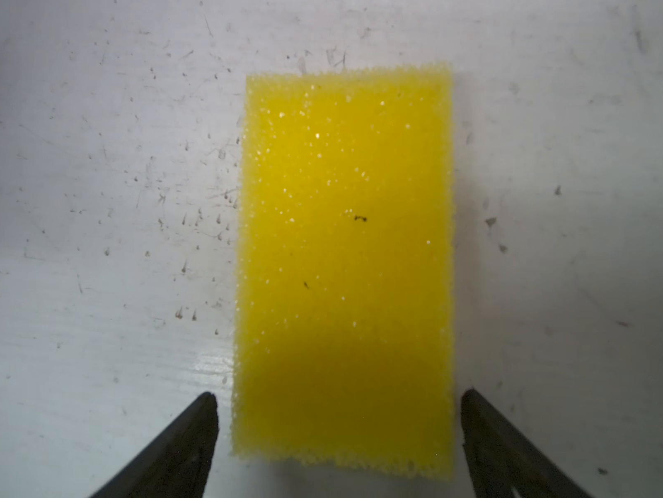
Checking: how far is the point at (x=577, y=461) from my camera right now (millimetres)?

93

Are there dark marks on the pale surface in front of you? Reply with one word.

Yes

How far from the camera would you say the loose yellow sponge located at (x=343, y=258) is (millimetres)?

88

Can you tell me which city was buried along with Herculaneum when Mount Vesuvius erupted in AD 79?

Pompeii was buried in that eruption.

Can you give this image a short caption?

Yellow sponge on a marked white surface

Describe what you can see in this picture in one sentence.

A rectangular yellow sponge lies on a scuffed, whitish surface, with the two dark tips of my gripper showing at the bottom edge.

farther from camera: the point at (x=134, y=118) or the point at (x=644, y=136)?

point at (x=134, y=118)

